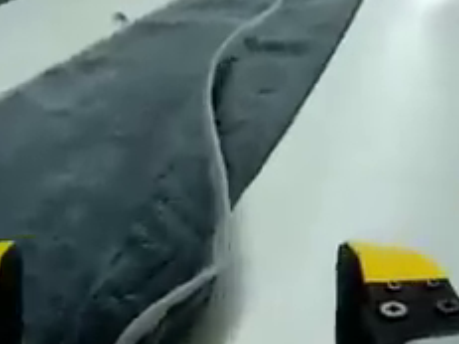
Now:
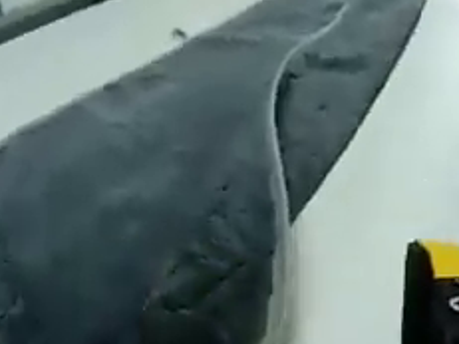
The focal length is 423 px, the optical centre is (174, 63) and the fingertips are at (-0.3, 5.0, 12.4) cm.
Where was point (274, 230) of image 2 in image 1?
[214, 214]
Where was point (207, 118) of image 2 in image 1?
[148, 102]
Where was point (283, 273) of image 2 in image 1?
[224, 257]
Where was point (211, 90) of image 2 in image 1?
[152, 74]
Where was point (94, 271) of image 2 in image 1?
[38, 258]
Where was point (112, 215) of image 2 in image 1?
[55, 201]
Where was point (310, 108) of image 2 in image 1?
[251, 92]
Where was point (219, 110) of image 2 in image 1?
[159, 94]
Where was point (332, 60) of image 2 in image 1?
[273, 44]
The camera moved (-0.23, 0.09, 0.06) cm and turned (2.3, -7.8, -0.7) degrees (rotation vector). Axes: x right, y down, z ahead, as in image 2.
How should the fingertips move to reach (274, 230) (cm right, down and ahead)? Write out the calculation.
Same point in image 1: (214, 214)
Lens distortion: too large to triangulate
Depth by eye ≈ 17.5 cm
Right of the camera ≈ 4.4 cm
Down from the camera ≈ 7.5 cm
Offset = (right, down, depth) - fingertips = (4.4, 7.5, 17.5) - (-0.3, 5.0, 12.4) = (4.7, 2.5, 5.1) cm
Between the fingers? no
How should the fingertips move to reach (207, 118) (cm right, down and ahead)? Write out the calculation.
Same point in image 1: (148, 102)
Lens distortion: small
Without the rotation = (148, 102) rotated by (-2.3, 7.8, 0.7) degrees = (205, 119)
Parallax in x = 205 - 207 = -2 px, too small to triangulate
Depth by eye ≈ 30.1 cm
Right of the camera = (x - centre x) · depth / focal length = (207 - 174) · 30.1 / 423 = 2.3 cm
Down from the camera = (y - centre y) · depth / focal length = (118 - 63) · 30.1 / 423 = 3.9 cm
Offset = (right, down, depth) - fingertips = (2.3, 3.9, 30.1) - (-0.3, 5.0, 12.4) = (2.6, -1.1, 17.7) cm
Between the fingers? no
